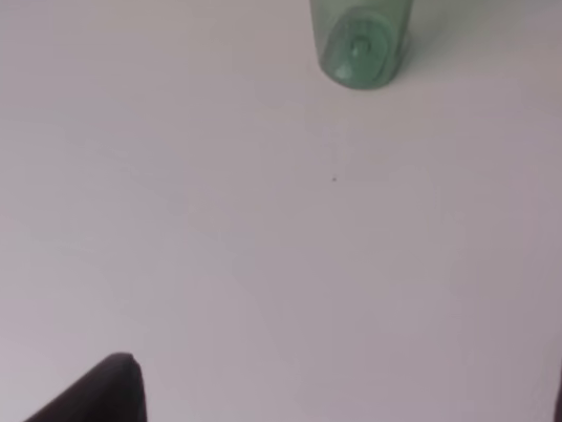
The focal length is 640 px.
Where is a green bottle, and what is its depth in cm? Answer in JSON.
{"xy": [360, 0], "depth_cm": 35.5}
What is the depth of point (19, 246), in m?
0.399
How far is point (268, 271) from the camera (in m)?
0.391
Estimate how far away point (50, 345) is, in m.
0.380
